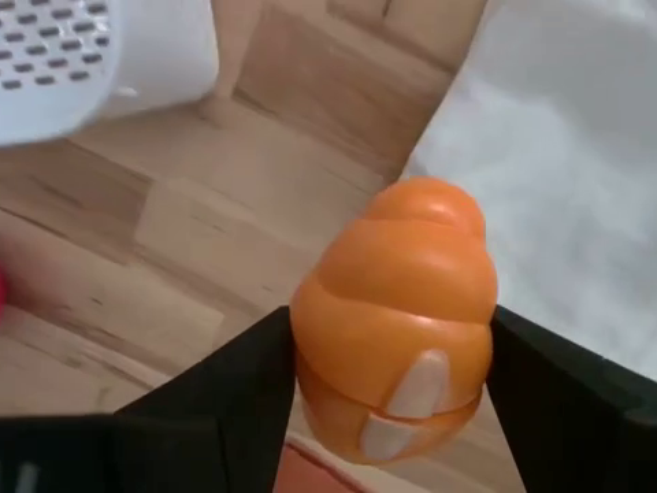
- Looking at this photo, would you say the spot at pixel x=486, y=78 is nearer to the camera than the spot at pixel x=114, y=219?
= yes
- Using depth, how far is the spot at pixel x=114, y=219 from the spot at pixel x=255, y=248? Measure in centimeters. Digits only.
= 6.3
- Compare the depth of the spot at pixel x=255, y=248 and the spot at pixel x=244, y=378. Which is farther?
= spot at pixel x=255, y=248
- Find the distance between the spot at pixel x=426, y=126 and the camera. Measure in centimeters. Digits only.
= 17.1
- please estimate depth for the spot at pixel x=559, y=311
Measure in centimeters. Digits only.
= 17.4
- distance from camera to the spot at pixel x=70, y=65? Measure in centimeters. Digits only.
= 17.8
